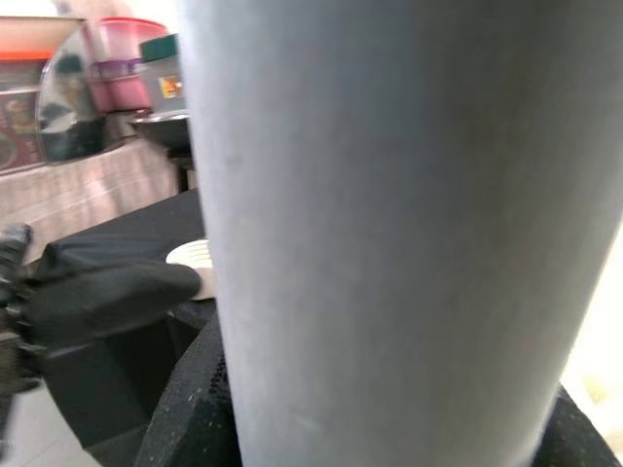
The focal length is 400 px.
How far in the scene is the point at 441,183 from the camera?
50mm

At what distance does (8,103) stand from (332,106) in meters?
1.116

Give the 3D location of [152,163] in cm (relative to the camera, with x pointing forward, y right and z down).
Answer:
(108.8, -44.5, -17.9)

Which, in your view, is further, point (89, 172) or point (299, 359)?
point (89, 172)

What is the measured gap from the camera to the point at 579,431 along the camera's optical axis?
0.065m

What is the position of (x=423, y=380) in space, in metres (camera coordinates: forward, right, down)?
(0.057, 0.016, 0.022)

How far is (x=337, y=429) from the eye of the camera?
0.202 ft

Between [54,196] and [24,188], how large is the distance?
0.197 feet

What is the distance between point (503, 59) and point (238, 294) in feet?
0.156

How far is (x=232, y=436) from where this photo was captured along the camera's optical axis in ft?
0.213

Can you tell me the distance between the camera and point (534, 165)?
0.162ft

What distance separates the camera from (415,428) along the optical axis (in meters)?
0.060

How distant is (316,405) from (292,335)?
1.2 cm

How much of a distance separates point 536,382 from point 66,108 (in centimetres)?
115.1

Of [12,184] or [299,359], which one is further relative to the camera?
[12,184]

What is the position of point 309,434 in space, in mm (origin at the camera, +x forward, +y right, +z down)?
(63, -1, 33)

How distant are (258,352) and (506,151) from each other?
0.045 meters

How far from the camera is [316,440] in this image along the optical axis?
2.48 inches

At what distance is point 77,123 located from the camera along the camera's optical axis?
0.980 meters

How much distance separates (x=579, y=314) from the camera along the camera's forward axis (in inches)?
2.35
